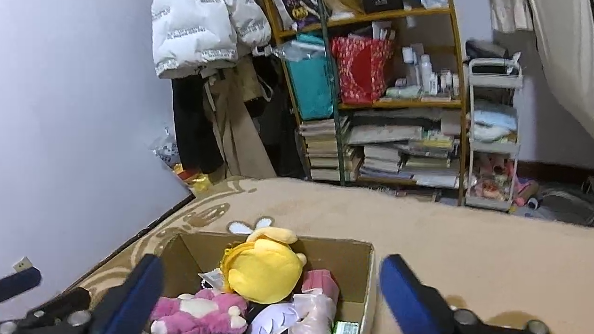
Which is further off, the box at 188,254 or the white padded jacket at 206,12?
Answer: white padded jacket
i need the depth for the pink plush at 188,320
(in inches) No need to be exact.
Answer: 10
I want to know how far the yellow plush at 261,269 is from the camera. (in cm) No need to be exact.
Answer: 27
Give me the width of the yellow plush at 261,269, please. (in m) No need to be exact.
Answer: 0.08
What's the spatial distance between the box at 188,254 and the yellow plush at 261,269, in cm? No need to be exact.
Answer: 14
